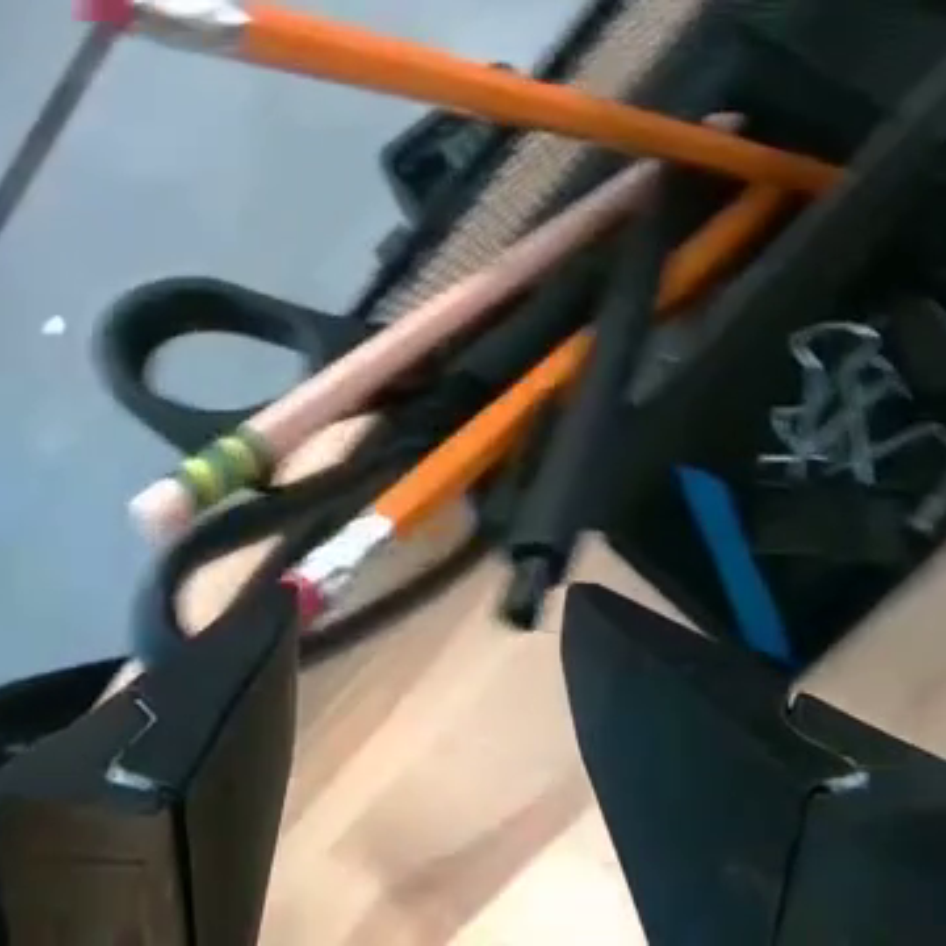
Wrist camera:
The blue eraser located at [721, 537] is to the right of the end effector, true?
Yes.
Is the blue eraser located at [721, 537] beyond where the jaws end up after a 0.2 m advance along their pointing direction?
No.
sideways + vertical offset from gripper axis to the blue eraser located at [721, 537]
Right by 0.078 m and down by 0.031 m.
